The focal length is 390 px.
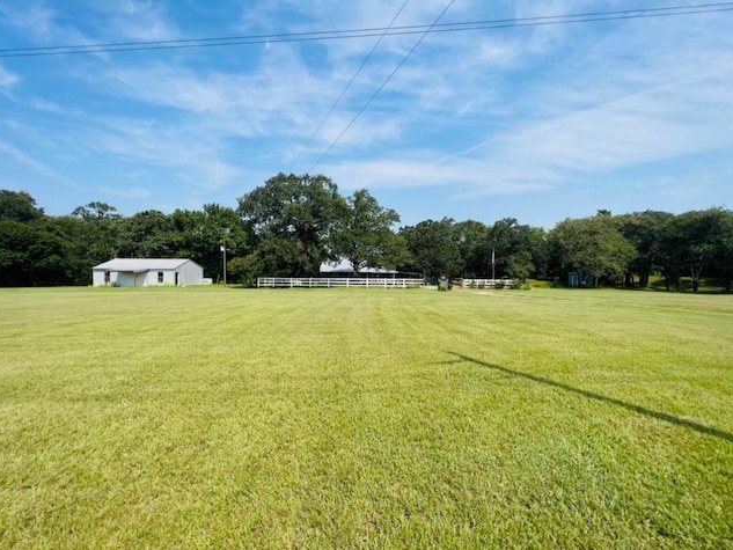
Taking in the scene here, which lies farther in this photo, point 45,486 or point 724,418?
point 724,418

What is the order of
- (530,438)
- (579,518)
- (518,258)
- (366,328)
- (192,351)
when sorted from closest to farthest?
(579,518), (530,438), (192,351), (366,328), (518,258)

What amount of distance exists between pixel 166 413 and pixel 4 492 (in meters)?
1.48

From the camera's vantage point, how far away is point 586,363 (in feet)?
20.9

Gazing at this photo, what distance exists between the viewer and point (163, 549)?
2.14 m

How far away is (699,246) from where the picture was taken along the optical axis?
140 feet

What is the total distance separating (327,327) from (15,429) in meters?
7.17

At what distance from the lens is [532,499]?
2614 mm

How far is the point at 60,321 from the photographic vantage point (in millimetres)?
11149

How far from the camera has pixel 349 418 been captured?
395cm

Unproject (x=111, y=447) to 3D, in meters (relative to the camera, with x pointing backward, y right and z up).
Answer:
(-3.30, -2.16, -1.46)

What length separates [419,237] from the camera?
55.4 metres

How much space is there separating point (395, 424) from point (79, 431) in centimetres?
296

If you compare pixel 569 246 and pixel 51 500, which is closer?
pixel 51 500

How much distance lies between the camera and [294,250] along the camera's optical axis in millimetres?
40874

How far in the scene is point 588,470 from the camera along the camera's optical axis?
297 cm

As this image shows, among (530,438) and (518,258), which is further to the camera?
(518,258)

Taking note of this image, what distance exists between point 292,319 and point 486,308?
27.3ft

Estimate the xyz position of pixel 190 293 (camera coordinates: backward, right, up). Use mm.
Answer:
(-29645, -13352, -1410)

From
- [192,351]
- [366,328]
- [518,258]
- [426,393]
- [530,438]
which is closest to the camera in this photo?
[530,438]

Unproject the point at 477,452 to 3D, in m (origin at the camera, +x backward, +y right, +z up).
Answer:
(-3.24, 0.92, -1.47)

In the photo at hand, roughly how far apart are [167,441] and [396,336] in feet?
19.9

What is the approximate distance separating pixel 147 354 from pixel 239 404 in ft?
11.2
